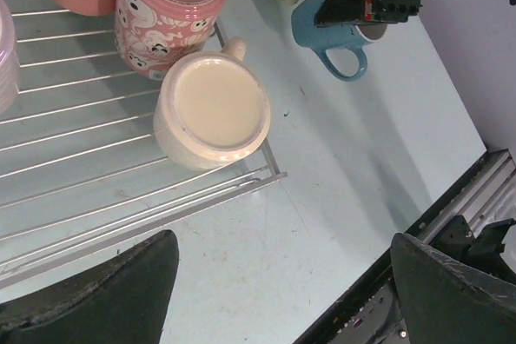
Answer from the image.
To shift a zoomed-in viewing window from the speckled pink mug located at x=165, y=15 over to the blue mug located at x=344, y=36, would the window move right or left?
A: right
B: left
A
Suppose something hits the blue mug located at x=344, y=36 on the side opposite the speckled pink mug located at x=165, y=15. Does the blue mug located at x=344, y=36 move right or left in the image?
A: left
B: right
A
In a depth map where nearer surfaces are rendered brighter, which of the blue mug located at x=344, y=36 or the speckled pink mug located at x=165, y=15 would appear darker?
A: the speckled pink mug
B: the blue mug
B
